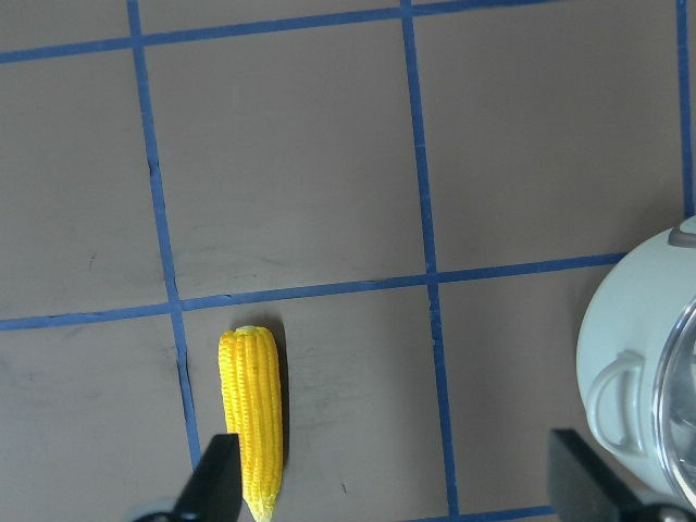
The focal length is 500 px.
Q: What side-to-side motion aligns the claw with the corn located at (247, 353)?
A: 0.100m left
Q: How big is the sideways gap from the hand to the lid, and which way?
A: 0.201m right
Q: 0.07m forward along the gripper axis — would that still leave it short of the lid?
A: Yep
Q: distance from camera to the corn?
A: About 0.422m
